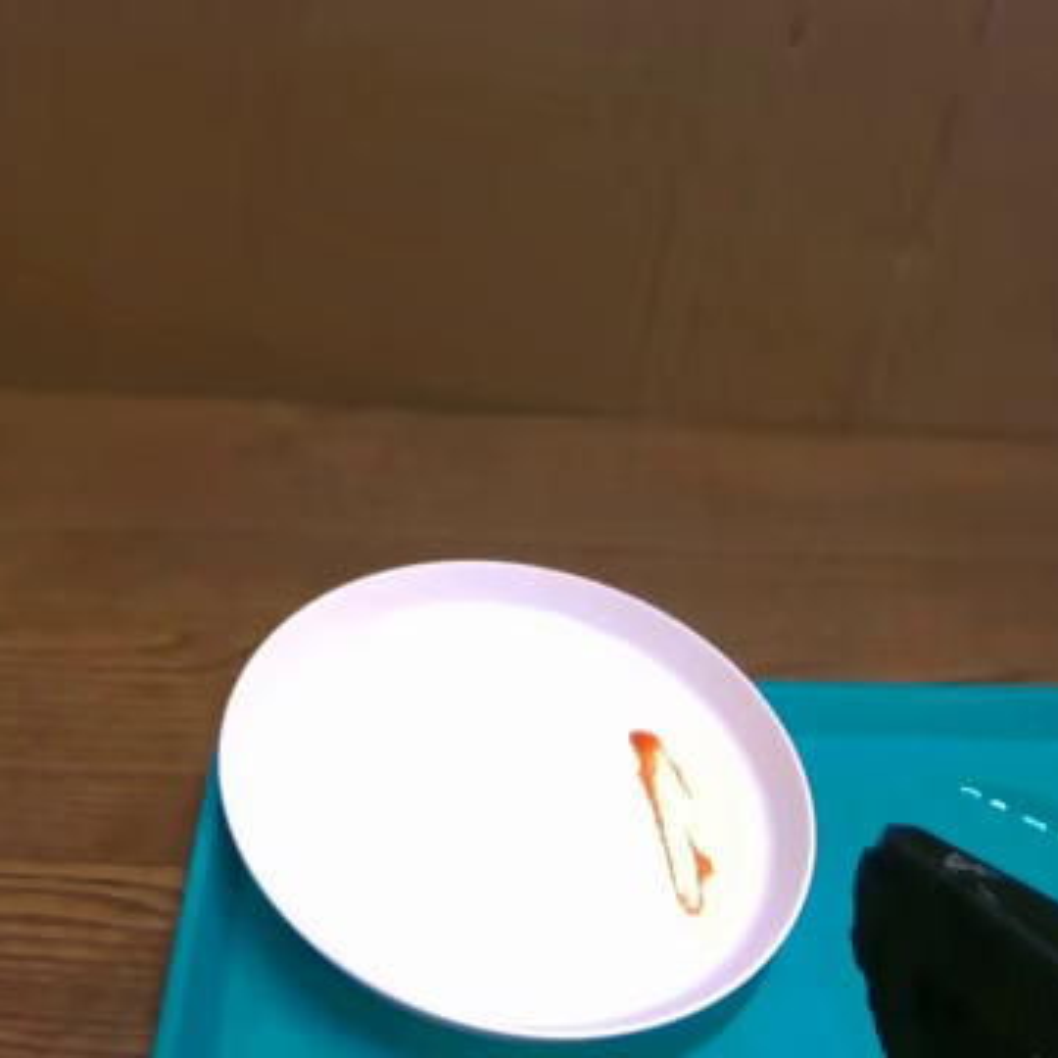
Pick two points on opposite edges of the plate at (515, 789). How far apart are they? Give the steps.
Real size ≈ 17.9 cm
Opposite edges: (229, 705), (803, 896)
Size in pixels = √((803 − 229)² + (896 − 705)²) = 605 px
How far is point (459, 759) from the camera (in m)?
0.33
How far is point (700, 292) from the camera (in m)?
0.58
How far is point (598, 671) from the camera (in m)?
0.35
